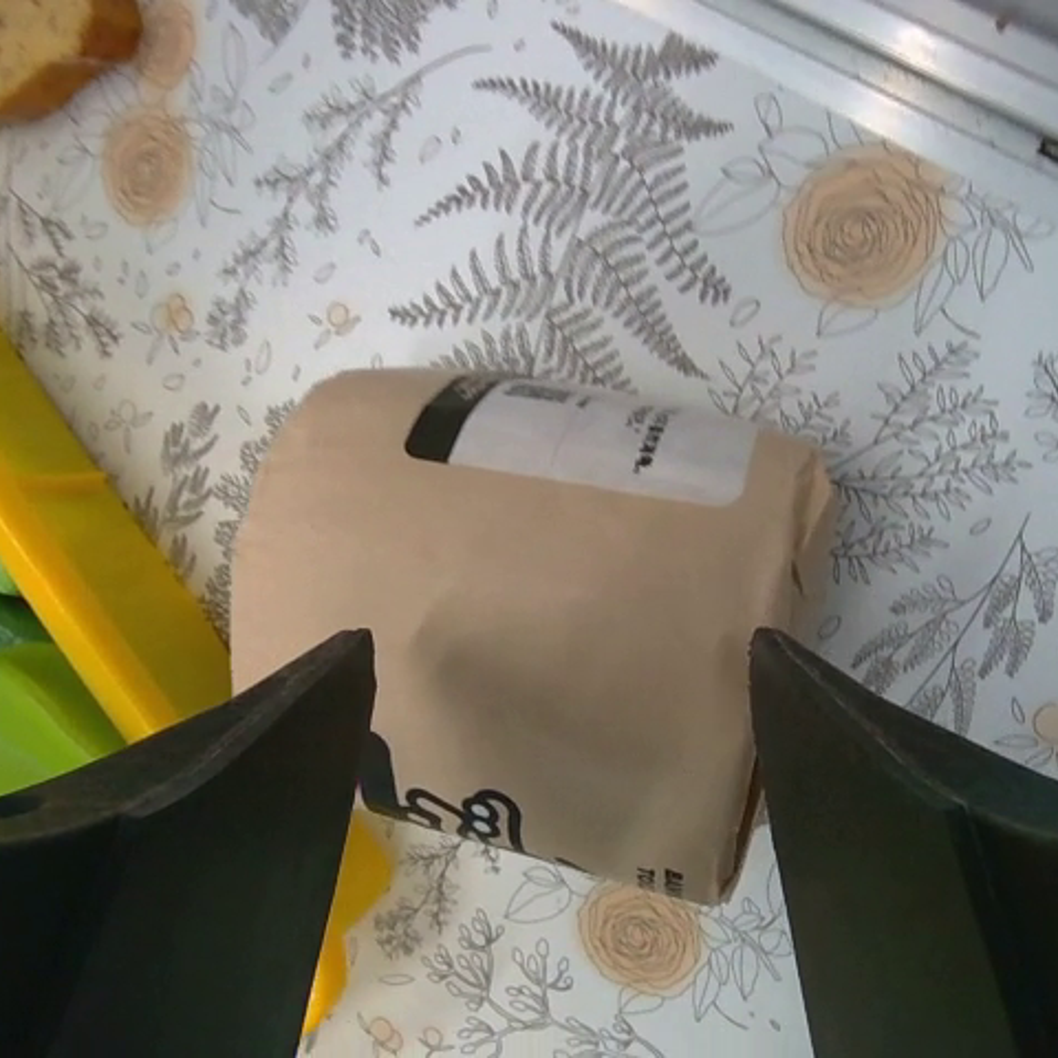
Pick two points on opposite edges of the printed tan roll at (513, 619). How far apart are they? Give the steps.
True size ≈ 9.6 cm
Edge pixels: (454, 831), (578, 390)
Size in the image = sqrt((578 - 454)^2 + (831 - 390)^2) = 458 px
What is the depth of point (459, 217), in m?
0.26
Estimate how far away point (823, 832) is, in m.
0.11
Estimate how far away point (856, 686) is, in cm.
11.3
